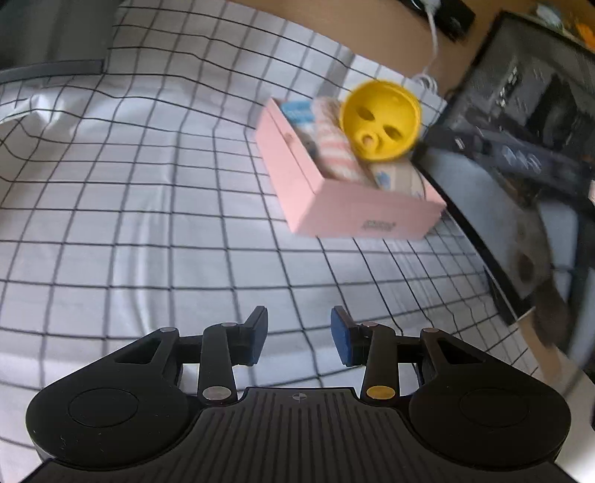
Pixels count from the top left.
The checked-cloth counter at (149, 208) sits 22.2 cm from the camera.
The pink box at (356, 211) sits 26.9 cm from the camera.
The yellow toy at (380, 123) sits 30.3 cm from the camera.
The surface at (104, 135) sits 25.1 cm from the camera.
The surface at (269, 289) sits 22.1 cm from the camera.
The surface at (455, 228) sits 46.2 cm from the camera.
